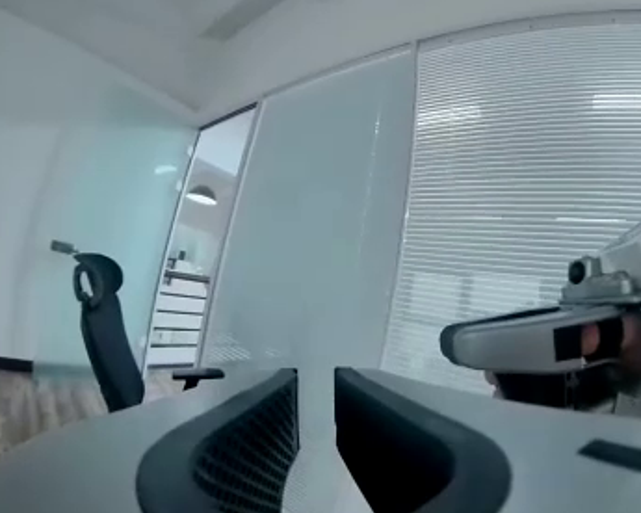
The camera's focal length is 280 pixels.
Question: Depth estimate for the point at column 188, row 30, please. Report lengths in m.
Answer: 2.15

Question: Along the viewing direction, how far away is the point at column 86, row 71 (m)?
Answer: 1.52

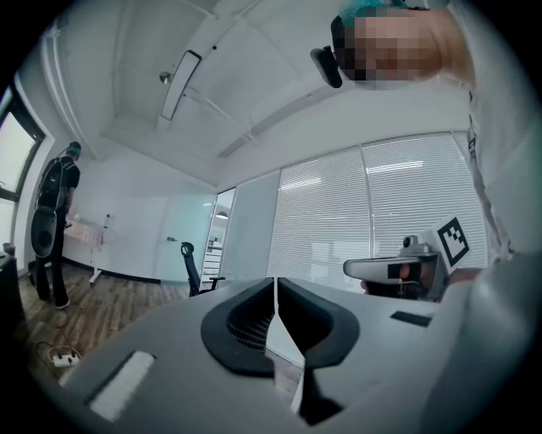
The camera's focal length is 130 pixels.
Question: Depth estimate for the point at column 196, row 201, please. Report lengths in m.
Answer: 2.77

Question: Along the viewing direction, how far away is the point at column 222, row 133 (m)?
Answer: 2.53

